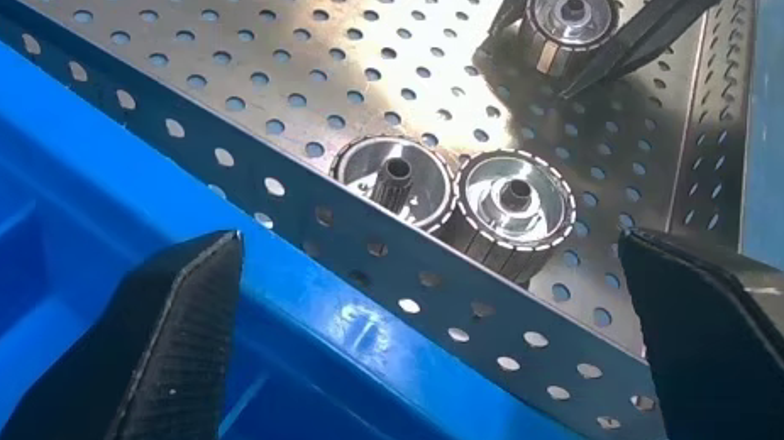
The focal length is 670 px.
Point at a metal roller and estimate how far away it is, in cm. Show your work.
Location: (517, 205)
Endpoints: (458, 185), (562, 238)
Size in pixels = sqrt((562 - 458)**2 + (238 - 185)**2) = 117 px
Real size ~ 3.3 cm
Distance from the camera = focal length * real size / size in pixels = 670 * 3.3 / 117 = 18.9 cm
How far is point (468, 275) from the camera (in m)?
0.159
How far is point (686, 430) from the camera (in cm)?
8.1
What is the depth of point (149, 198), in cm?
11.4
